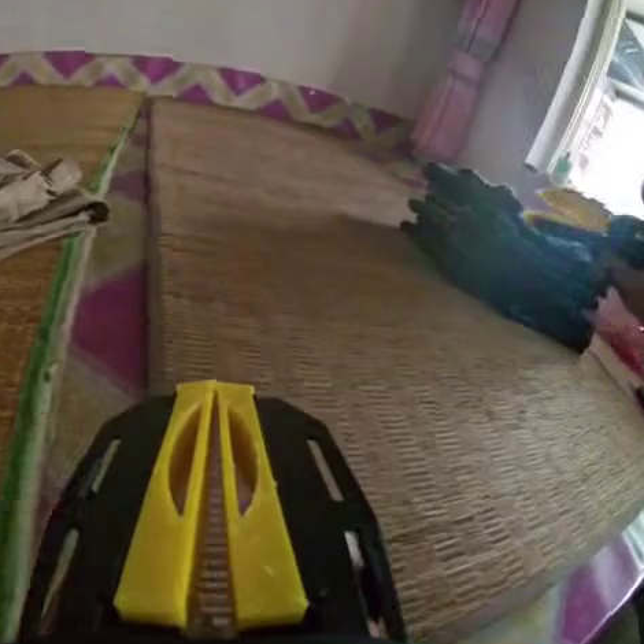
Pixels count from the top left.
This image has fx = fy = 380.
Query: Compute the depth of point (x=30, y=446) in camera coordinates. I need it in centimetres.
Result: Approx. 24.0 centimetres
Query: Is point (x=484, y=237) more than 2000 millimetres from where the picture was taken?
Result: No
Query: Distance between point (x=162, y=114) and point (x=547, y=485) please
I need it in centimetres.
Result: Approx. 165.3 centimetres
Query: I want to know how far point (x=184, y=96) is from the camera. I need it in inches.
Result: Approx. 74.2 inches
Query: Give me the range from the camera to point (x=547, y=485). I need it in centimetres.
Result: Approx. 47.1 centimetres
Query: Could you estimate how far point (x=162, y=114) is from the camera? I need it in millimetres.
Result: Approx. 1353 millimetres
